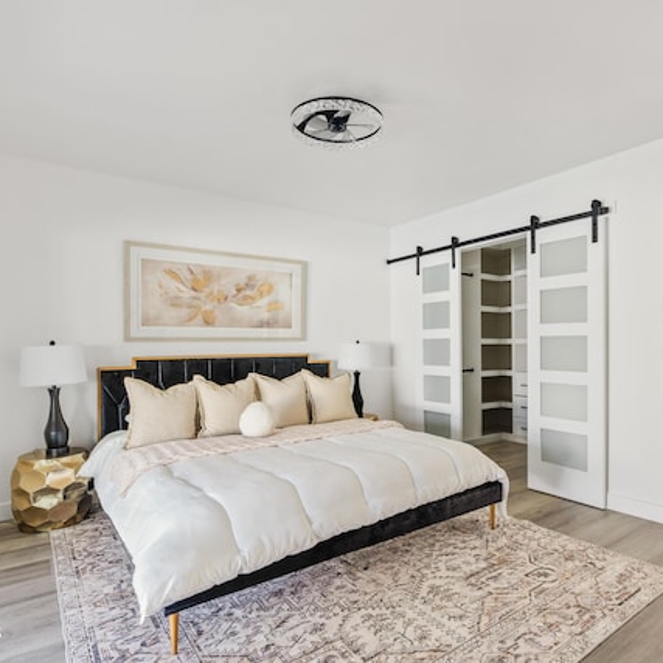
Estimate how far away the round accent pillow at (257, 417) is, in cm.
340.5
